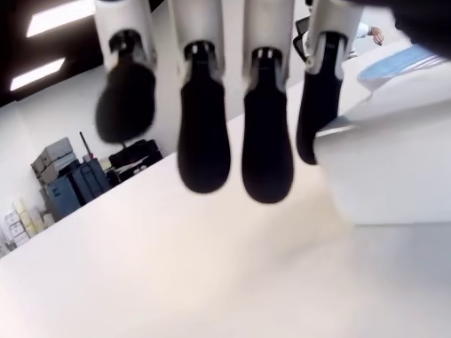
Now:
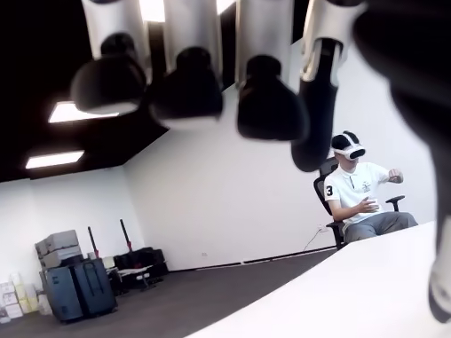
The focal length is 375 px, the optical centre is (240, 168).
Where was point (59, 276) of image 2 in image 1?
[59, 187]
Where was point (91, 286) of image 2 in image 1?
[91, 190]
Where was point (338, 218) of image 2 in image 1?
hidden
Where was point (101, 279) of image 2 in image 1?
[100, 180]
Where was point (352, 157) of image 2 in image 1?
hidden
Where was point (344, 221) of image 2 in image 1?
hidden
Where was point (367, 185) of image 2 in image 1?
hidden
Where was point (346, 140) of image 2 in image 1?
out of view
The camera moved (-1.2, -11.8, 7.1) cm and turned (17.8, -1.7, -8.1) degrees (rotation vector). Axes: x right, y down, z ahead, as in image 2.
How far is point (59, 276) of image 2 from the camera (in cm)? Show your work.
Same point in image 1: (59, 187)
Lens distortion: too large to triangulate
Depth ≈ 405.1 cm
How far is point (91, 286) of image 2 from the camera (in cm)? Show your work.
Same point in image 1: (91, 190)
Lens distortion: too large to triangulate
Depth ≈ 423.3 cm
